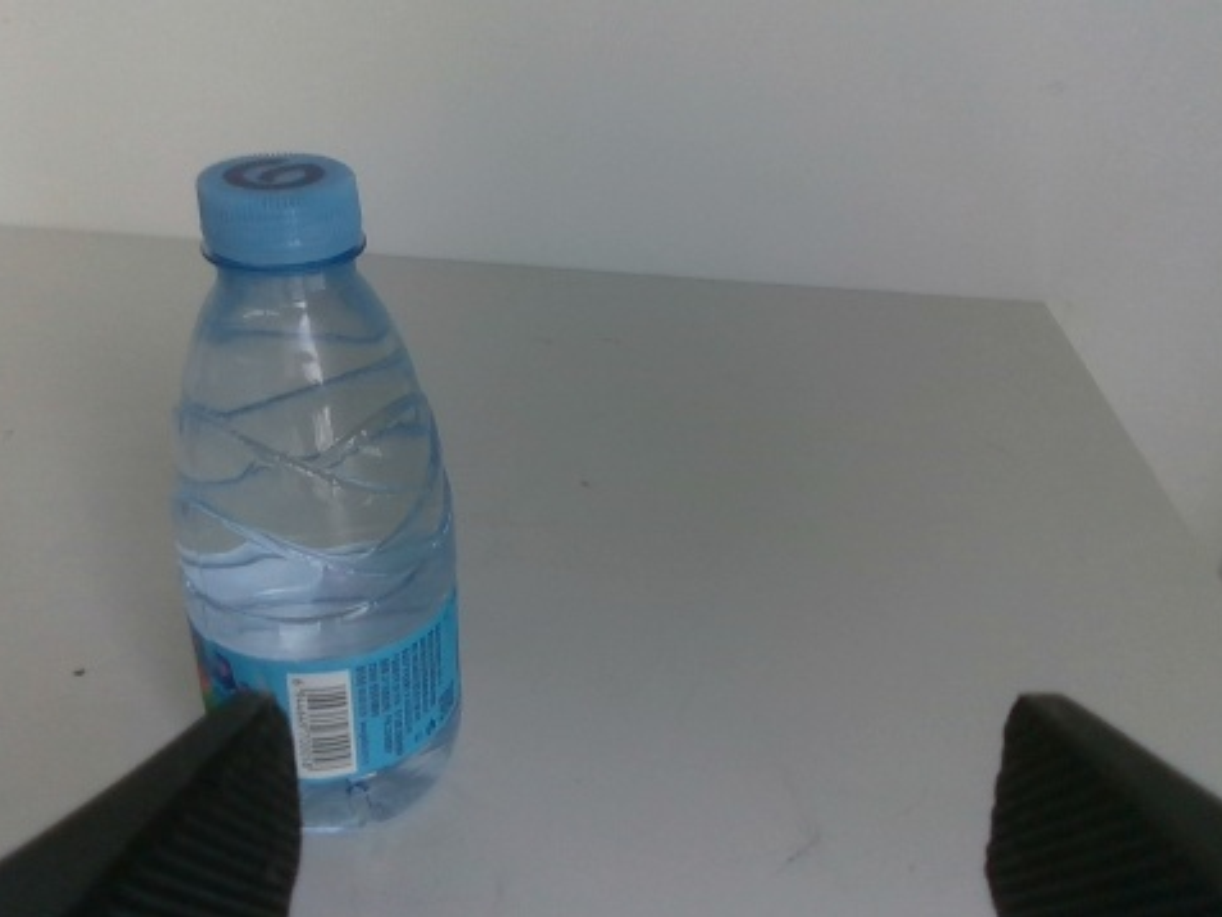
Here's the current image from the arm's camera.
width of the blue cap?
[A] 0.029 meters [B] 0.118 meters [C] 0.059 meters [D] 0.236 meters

[A] 0.029 meters

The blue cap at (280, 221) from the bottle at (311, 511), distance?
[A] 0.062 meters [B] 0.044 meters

[A] 0.062 meters

